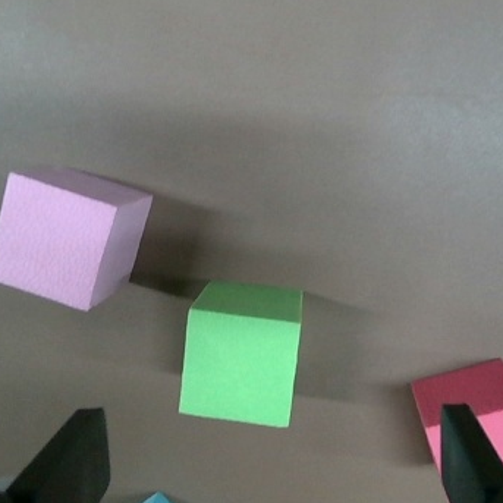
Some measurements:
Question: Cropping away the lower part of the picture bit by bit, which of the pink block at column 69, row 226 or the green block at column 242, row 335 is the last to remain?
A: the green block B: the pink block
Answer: B

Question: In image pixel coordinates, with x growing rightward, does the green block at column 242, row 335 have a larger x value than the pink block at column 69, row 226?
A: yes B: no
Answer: A

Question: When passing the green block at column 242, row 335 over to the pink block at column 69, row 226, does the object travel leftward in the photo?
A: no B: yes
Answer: B

